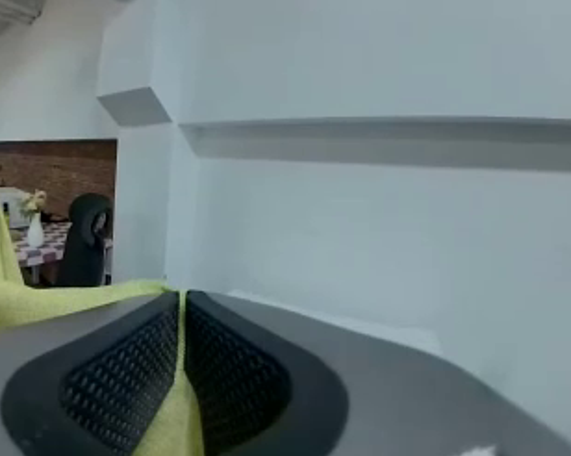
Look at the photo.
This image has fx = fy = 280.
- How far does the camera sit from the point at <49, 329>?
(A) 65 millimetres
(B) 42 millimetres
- (A)
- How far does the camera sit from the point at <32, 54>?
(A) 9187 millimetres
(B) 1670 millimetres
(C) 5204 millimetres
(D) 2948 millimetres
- (B)
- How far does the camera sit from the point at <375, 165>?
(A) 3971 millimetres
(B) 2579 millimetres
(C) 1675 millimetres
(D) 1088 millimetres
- (D)
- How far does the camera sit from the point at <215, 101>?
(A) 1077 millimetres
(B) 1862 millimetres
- (A)
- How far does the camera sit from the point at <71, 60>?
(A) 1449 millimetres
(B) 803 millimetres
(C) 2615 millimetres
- (A)
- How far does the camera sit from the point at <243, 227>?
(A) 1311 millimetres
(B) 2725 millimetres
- (A)
